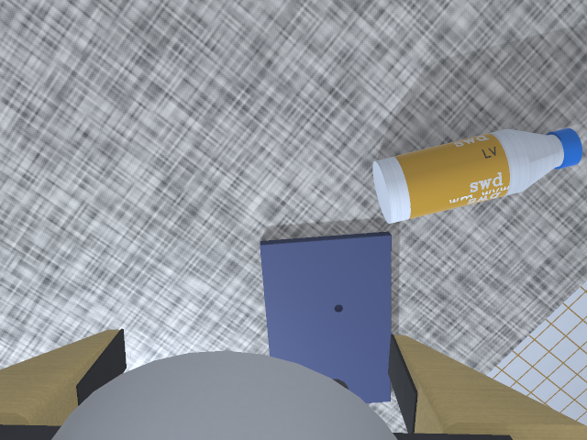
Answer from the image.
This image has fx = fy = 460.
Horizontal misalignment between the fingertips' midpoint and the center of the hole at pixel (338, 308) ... 143 millimeters
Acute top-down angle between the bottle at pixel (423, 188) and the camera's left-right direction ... 13°
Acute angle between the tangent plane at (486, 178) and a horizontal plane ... 1°
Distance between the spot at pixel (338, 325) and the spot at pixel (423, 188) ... 154 millimeters
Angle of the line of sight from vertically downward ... 18°
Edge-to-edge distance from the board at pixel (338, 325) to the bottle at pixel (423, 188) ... 21 millimeters
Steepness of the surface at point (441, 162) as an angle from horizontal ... 43°
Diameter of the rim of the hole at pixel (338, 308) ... 8 millimeters
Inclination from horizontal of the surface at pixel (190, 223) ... 0°
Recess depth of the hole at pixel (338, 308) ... 6 millimeters
